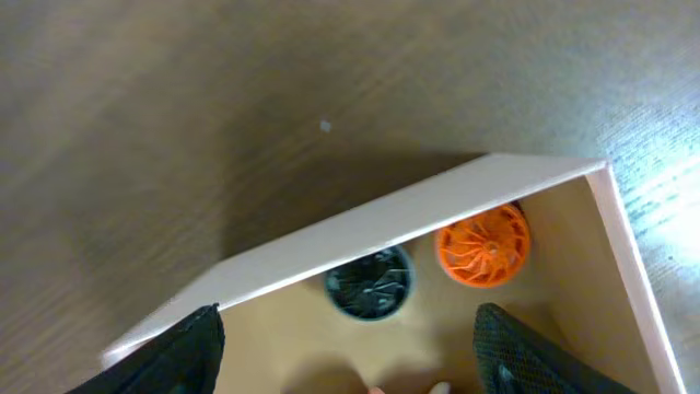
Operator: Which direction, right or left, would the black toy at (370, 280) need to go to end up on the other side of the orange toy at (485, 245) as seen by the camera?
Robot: right
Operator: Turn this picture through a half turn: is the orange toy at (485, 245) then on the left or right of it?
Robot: left
